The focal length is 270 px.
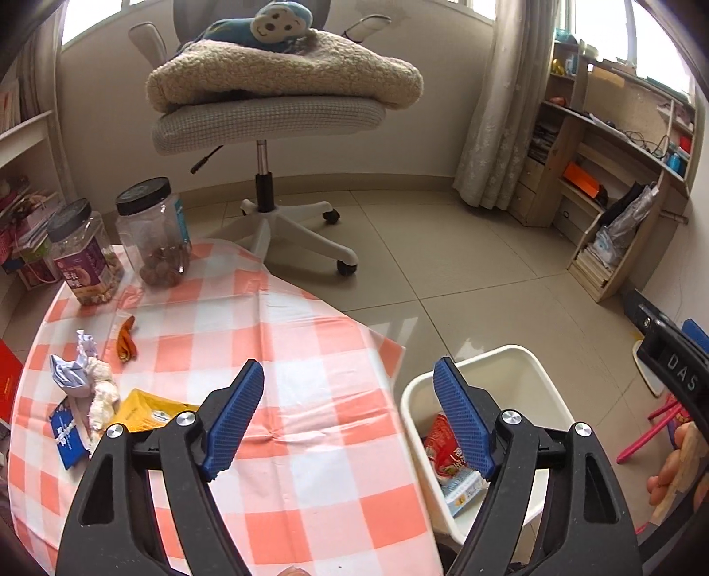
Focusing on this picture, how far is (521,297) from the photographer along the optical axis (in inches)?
32.37

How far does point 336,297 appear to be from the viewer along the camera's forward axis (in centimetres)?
75.4

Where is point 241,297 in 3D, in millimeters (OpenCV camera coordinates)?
(-151, 6, 364)

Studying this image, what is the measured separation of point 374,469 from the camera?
224 mm

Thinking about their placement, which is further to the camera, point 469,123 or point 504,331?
point 469,123

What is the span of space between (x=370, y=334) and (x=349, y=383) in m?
0.082

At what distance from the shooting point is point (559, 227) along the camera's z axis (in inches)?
51.25

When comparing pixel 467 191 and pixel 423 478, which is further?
pixel 467 191

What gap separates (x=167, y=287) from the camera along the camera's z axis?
368mm

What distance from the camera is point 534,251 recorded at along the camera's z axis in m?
1.063

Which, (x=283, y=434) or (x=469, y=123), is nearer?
(x=283, y=434)

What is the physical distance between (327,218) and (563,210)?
4.770ft

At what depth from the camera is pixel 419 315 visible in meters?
0.732

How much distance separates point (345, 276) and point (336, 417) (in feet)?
1.922

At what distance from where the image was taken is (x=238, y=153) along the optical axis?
40.09 inches

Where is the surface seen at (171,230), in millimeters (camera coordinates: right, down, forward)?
(-264, -94, 338)

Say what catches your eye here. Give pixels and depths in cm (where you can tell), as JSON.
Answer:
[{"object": "office chair", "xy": [270, 120], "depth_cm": 36.3}, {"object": "orange peel", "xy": [125, 339], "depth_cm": 27.1}, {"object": "blue wrapper", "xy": [67, 437]}, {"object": "yellow packet", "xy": [146, 410], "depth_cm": 22.5}, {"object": "checked tablecloth", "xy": [284, 337], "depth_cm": 32.7}]

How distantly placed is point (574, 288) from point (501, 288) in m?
0.466
